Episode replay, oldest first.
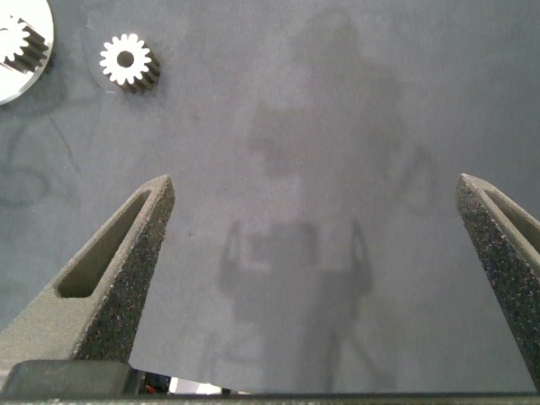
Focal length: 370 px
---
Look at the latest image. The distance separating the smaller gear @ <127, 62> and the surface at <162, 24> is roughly 5.1 centimeters.
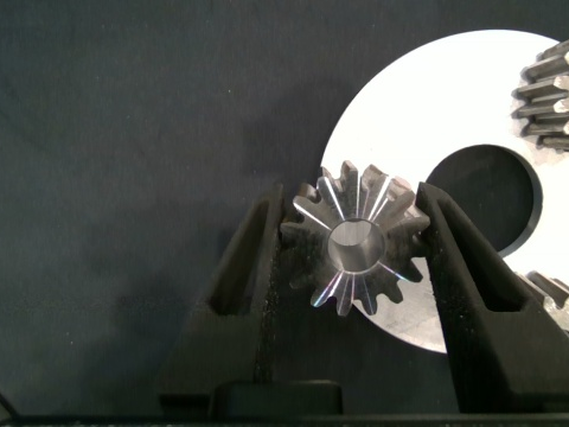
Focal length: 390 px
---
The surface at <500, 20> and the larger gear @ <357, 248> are 11.6 centimeters apart.
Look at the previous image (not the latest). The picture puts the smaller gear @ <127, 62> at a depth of 31.6 centimeters.
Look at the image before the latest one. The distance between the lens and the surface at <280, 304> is 31.9 centimeters.
